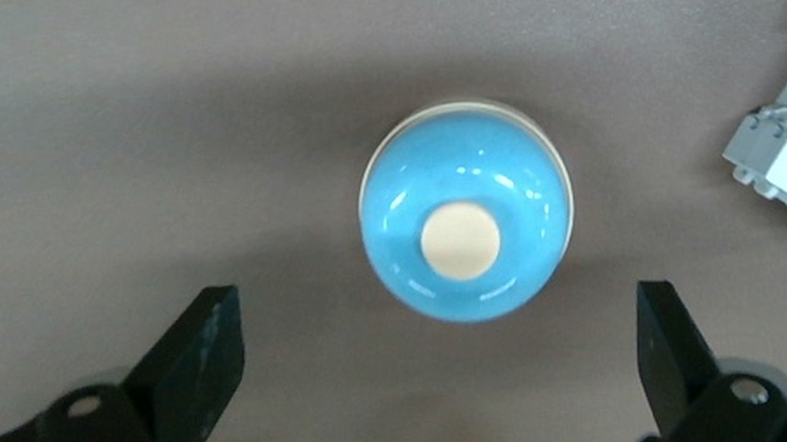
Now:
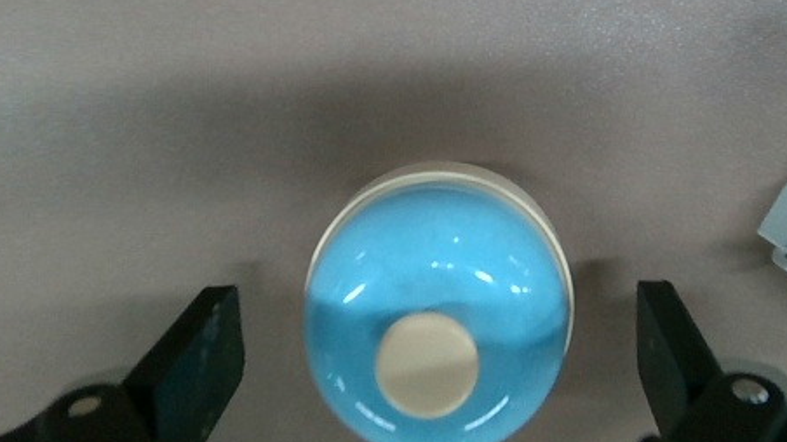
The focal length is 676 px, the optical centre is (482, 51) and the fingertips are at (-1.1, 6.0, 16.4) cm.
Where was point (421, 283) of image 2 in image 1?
[456, 181]
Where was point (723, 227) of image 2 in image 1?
[694, 151]
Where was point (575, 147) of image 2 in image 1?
[574, 85]
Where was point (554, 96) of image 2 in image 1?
[558, 45]
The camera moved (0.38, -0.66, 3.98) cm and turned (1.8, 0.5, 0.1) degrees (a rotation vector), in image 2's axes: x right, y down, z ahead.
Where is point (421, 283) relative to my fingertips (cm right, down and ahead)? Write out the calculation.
In image 1: (456, 181)
Lens distortion: small
Corrected for the turn = (456, 181) rotated by (-1.8, -0.5, -0.1) degrees = (450, 203)
Shift in y = 203 - 283 = -80 px
Pixels from centre = 203 - 51 = 152 px
Depth = (focal length · move down - pixels from centre · move ahead) / shift = (676 · (-0.66) - 152 · 3.98) / (-80) = (-446.16 - 604.96) / (-80) = -1051.12 / (-80) = 13.1 cm
Right of the camera = (x - centre x) · depth / focal length = (421 - 482) · 13.1 / 676 = -1.2 cm
Down from the camera = (y - centre y) · depth / focal length = (283 - 51) · 13.1 / 676 = 4.5 cm
From the fingertips = (right, down, depth) - fingertips = (-1.2, 4.5, 13.1) - (-1.1, 6.0, 16.4) = (-0.1, -1.5, -3.3) cm
Would closing now pinch that exact spot? no
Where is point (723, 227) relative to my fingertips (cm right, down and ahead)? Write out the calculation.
In image 1: (694, 151)
Lens distortion: small
Corrected for the turn = (694, 151) rotated by (-1.8, -0.5, -0.1) degrees = (689, 172)
Shift in y = 172 - 227 = -55 px
Pixels from centre = 172 - 51 = 121 px
Depth = (focal length · move down - pixels from centre · move ahead) / shift = (676 · (-0.66) - 121 · 3.98) / (-55) = (-446.16 - 481.58) / (-55) = -927.74 / (-55) = 16.9 cm
Right of the camera = (x - centre x) · depth / focal length = (723 - 482) · 16.9 / 676 = 6.0 cm
Down from the camera = (y - centre y) · depth / focal length = (227 - 51) · 16.9 / 676 = 4.4 cm
From the fingertips = (right, down, depth) - fingertips = (6.0, 4.4, 16.9) - (-1.1, 6.0, 16.4) = (7.1, -1.6, 0.5) cm
Would closing now pinch that exact spot? no
